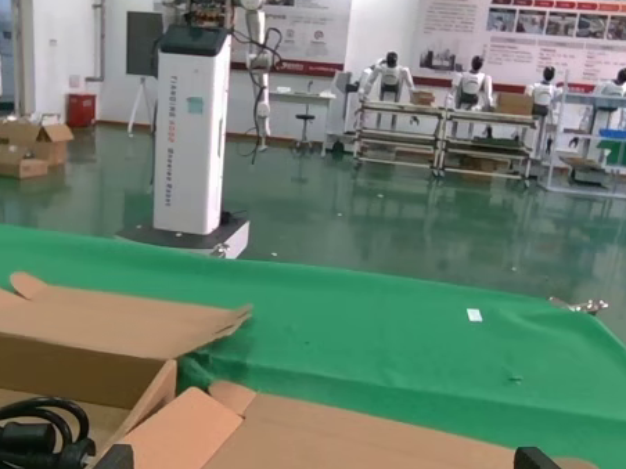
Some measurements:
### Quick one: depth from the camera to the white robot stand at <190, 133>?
Roughly 8 feet from the viewpoint.

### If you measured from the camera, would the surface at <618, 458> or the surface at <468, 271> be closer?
That would be the surface at <618, 458>.

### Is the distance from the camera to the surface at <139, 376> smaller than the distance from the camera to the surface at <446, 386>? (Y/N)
Y

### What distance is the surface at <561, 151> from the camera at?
About 19 feet from the camera.

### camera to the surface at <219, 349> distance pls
The surface at <219, 349> sits about 2 feet away.

